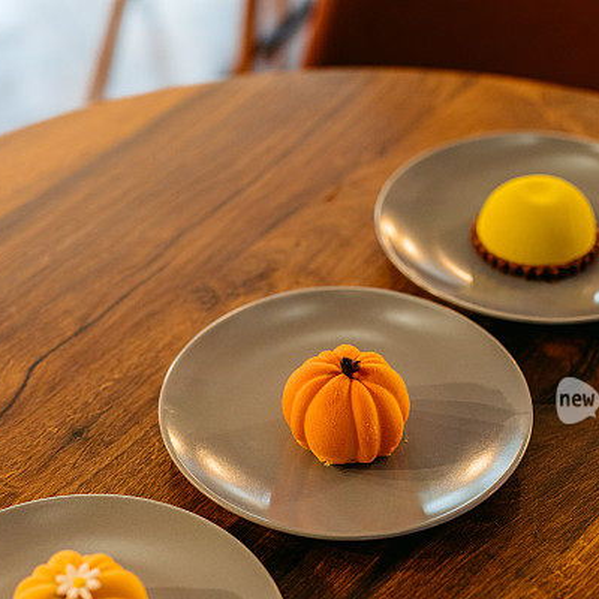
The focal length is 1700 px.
* **the chocolate tart shell @ (536, 268) distance from lens (inches):** 41.2
* **the gray ceramic plate @ (346, 496) depth (inches):** 35.9
* **distance from the gray ceramic plate @ (346, 496) to the chocolate tart shell @ (536, 268) (inches):** 8.8
* **the spot at (237, 211) or the spot at (526, 590) in front:** spot at (526, 590)
* **depth at the spot at (96, 237) (inches):** 43.2
* **the spot at (547, 210) distance from lens (inches):** 40.6
